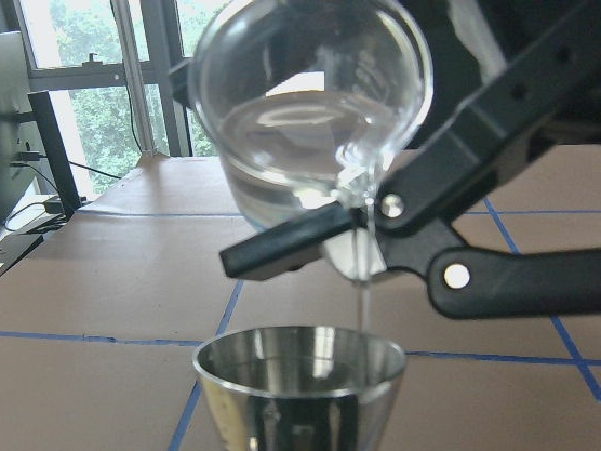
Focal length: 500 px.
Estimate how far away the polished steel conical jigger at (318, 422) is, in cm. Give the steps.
Actual size ≈ 6.2 cm
Endpoints: (214, 422), (385, 422)
Size in pixels = 385 - 214 = 171 px
Distance from the camera = focal length · actual size / size in pixels = 500 · 6.2 / 171 = 18.1 cm
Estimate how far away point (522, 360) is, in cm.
53.8
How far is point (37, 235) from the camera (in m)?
1.038
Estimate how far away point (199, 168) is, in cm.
125.5
